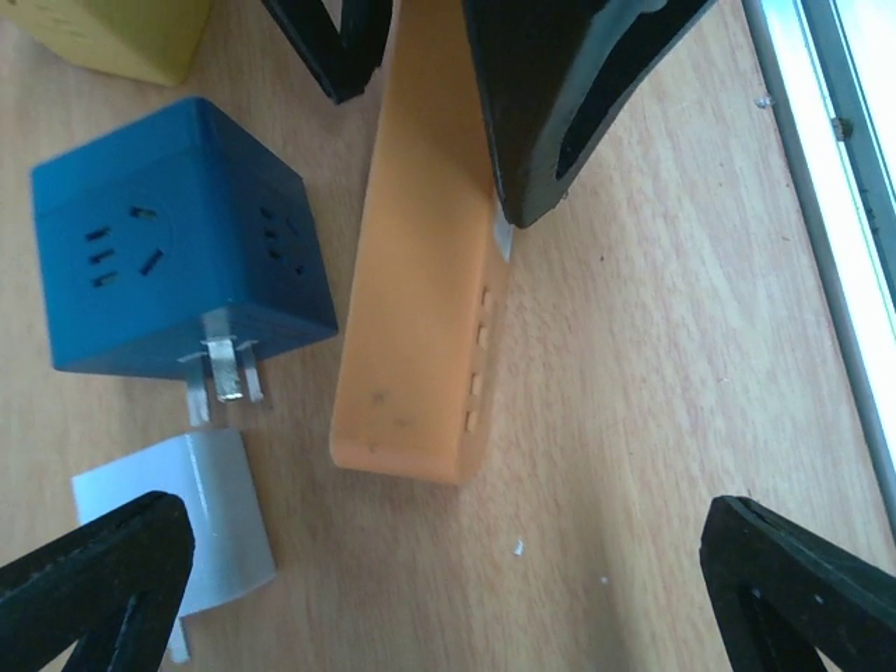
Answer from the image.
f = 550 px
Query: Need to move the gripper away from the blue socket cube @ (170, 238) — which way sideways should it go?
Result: Right.
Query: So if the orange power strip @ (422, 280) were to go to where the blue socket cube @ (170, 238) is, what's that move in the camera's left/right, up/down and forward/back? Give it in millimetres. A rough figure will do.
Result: Left 62 mm, up 11 mm, forward 6 mm.
